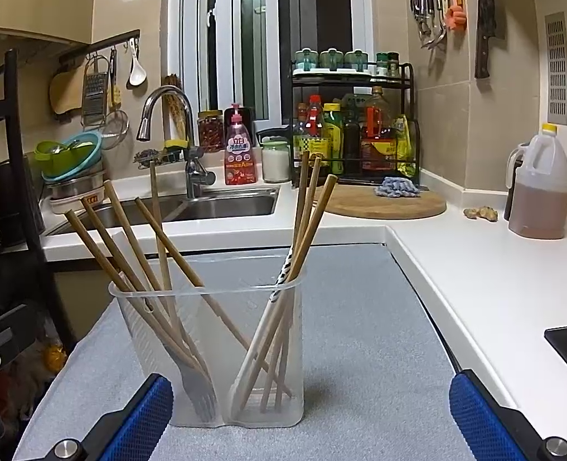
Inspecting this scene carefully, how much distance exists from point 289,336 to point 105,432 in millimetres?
197

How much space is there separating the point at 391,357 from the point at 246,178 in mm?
905

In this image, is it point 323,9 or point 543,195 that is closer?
point 543,195

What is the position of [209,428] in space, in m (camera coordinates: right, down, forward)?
(-0.074, 0.186, 0.283)

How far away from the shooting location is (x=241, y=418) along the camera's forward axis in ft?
0.923

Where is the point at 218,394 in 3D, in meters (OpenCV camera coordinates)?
(-0.059, 0.142, 0.273)

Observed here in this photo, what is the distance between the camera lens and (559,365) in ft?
0.781

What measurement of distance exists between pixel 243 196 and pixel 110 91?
709 millimetres

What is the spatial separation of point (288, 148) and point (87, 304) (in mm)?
782

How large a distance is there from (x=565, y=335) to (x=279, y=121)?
116.3cm

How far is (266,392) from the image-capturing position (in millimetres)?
273

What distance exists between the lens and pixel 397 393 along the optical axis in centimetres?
30.4

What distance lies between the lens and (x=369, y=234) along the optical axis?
2.194ft

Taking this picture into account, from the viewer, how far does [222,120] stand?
119.1cm

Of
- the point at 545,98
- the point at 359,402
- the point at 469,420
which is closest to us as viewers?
the point at 469,420

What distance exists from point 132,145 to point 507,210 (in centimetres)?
124.5

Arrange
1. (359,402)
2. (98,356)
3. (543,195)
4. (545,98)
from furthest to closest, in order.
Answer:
(545,98) > (543,195) > (98,356) > (359,402)

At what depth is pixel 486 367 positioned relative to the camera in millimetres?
258

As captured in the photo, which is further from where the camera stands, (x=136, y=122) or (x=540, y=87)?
(x=136, y=122)

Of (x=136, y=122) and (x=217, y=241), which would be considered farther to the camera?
(x=136, y=122)

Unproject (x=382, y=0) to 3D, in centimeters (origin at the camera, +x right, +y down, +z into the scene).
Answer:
(33.3, -86.5, 101.8)

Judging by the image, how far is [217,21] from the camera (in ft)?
3.817

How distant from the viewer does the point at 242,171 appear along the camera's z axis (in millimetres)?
1156
